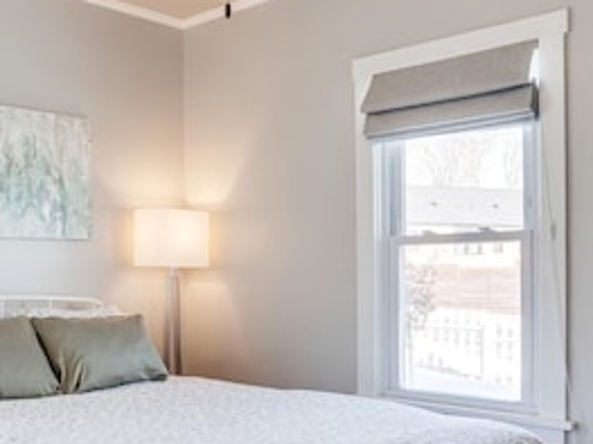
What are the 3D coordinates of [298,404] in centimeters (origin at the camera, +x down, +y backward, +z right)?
(70, -284, 0)

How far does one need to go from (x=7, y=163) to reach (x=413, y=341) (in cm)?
217

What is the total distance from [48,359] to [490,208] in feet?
6.79

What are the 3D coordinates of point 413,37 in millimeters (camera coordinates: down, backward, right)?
(-853, -3671, 521)

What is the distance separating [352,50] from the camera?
12.6 ft

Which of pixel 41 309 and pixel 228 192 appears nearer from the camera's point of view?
pixel 41 309

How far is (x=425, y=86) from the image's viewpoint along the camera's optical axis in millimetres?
3522

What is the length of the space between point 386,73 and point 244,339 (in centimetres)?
161

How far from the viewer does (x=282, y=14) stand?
411 centimetres

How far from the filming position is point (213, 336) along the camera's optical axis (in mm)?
4323

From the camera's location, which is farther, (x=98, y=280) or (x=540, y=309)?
(x=98, y=280)

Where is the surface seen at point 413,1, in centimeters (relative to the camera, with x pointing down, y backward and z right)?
(-102, -368, 52)

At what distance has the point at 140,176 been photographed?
13.9 feet

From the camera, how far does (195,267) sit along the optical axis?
4.20m

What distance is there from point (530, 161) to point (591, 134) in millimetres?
263

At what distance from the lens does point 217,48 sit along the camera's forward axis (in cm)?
440

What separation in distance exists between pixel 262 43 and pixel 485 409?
2.23 meters

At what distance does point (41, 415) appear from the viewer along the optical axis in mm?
2508

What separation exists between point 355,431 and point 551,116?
1645mm

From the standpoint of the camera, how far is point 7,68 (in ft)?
11.8
